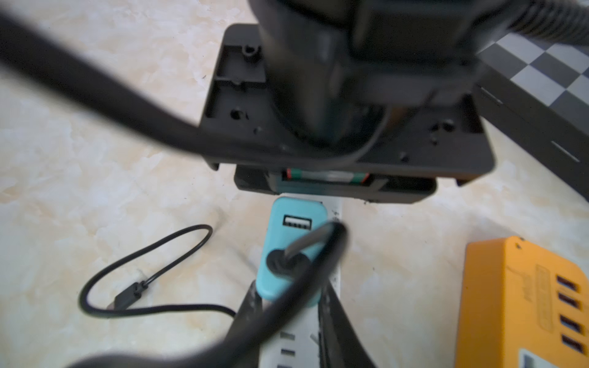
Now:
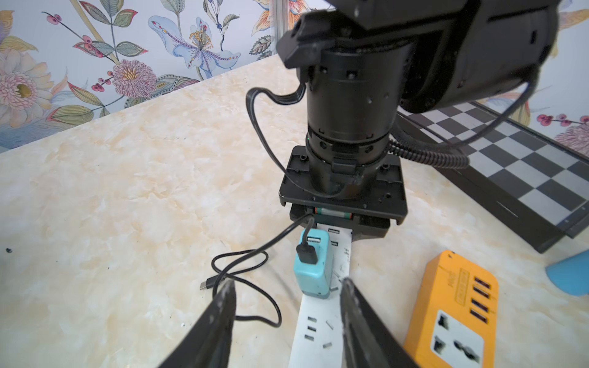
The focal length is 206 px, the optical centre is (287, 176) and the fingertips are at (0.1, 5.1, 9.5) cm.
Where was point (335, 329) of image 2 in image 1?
out of view
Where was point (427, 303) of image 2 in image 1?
[500, 337]
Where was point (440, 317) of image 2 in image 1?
[525, 361]
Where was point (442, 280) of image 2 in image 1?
[515, 292]
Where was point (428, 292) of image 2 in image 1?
[498, 315]
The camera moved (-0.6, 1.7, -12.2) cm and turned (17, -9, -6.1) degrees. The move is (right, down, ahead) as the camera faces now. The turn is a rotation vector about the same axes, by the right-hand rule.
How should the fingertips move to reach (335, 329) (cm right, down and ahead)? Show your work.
In image 1: out of view, so can't triangulate
Depth by eye ≈ 17.4 cm
Right of the camera ≈ 4.0 cm
Down from the camera ≈ 12.1 cm
Offset = (right, down, depth) - fingertips = (4.0, 12.1, 17.4) - (0.1, 5.1, 9.5) = (3.9, 7.0, 7.9) cm
Between the fingers? no
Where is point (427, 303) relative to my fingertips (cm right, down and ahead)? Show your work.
In image 1: (500, 337)
Lens distortion: small
With the camera's turn undone = (500, 337) rotated by (-17, 9, 6.1) degrees = (683, 599)
Parallax in y = 599 - 303 = 296 px
Pixels from centre = 599 - 176 = 423 px
Depth = (focal length × move down - pixels from centre × move ahead) / parallax = (206 × 1.7 - 423 × (-12.2)) / 296 = (350.2 - (-5160.6)) / 296 = 5510.8 / 296 = 18.6 cm
Right of the camera ≈ 12.7 cm
Down from the camera ≈ 10.7 cm
Offset = (right, down, depth) - fingertips = (12.7, 10.7, 18.6) - (0.1, 5.1, 9.5) = (12.6, 5.6, 9.1) cm
Between the fingers? no
